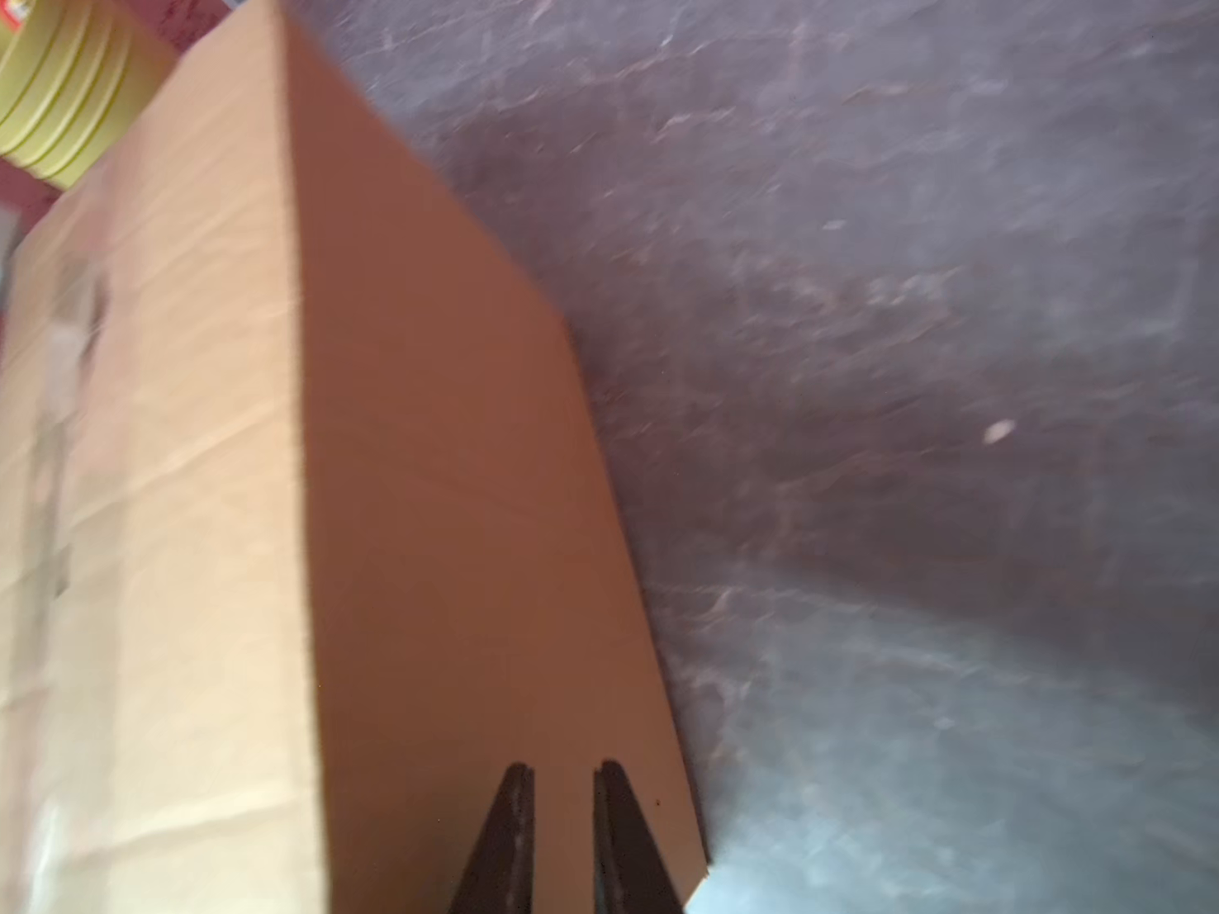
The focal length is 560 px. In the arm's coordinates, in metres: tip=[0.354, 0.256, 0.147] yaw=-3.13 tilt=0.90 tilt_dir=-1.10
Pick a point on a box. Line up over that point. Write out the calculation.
Box: at (302, 596)
Where the gripper would land: (724, 729)
Error right in the picture ≈ -0.024 m
Error up in the picture ≈ 0.030 m
Picture right, in the arm's axes = (cos(yaw), sin(yaw)) = (cos(-3.13), sin(-3.13)) = (-1.000, -0.012)
Picture up, in the arm's axes = (-sin(yaw), cos(yaw)) = (0.012, -1.000)
Move = error right · picture right + error up · picture up = -0.024 · (-1.000, -0.012) + 0.030 · (0.012, -1.000) = (0.024, -0.030) m
Target = tip + move = (0.354, 0.256) + (0.024, -0.030) = (0.378, 0.226) m
Length of the move = √(0.024² + (-0.030)²) = 0.038 m
Lined up already (within 0.02 m)? 0.038 ≥ 0.02, so no
